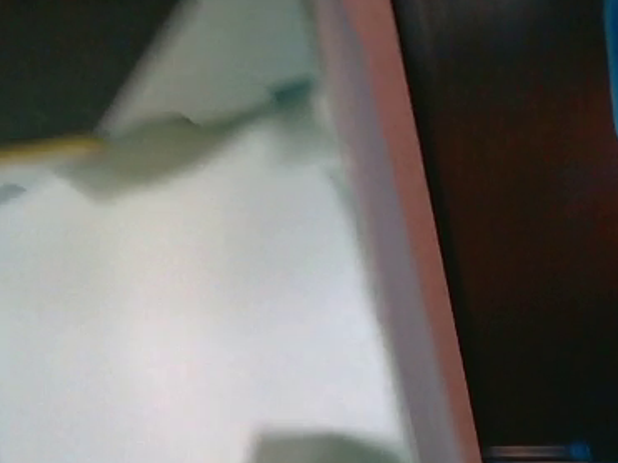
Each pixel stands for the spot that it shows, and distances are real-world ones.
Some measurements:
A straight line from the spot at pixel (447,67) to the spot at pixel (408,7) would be 5.3 centimeters long.
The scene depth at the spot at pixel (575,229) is 50.6 centimeters.
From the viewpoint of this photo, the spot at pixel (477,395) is 58.8 centimeters away.
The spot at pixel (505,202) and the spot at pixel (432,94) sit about 10.5 centimeters from each other.
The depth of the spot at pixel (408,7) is 50.3 centimeters.
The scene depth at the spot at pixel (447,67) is 50.7 centimeters.
